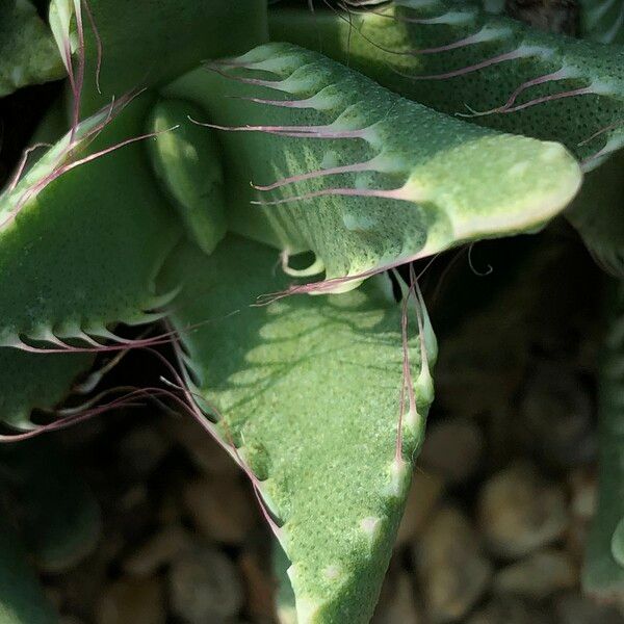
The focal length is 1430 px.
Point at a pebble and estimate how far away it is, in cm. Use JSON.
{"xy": [450, 566], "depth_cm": 17.8}
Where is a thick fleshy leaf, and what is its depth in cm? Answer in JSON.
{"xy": [364, 165], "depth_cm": 11.7}
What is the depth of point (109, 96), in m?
0.133
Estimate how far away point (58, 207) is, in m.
0.128
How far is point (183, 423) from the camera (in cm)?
17.9
